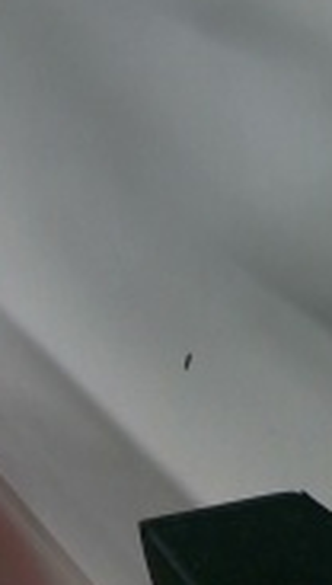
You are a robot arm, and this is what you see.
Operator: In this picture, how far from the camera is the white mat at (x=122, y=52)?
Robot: Around 150 millimeters.
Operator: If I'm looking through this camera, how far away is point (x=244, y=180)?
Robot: 139 millimeters or so.
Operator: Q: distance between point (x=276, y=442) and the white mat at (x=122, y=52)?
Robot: Roughly 89 millimeters in a straight line.
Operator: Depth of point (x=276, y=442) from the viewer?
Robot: Its depth is about 143 millimeters.
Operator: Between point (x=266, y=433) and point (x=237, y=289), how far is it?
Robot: roughly 30 millimeters
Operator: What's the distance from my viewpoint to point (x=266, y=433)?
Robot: Roughly 144 millimeters from the viewpoint.
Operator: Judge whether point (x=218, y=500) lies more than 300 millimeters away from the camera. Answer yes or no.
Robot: no
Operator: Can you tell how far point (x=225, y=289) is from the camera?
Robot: The camera is 145 millimeters from point (x=225, y=289).
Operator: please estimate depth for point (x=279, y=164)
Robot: It's 134 millimeters away.
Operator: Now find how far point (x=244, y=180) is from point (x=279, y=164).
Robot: Just about 8 millimeters.
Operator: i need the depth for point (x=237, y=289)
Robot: That's 143 millimeters.
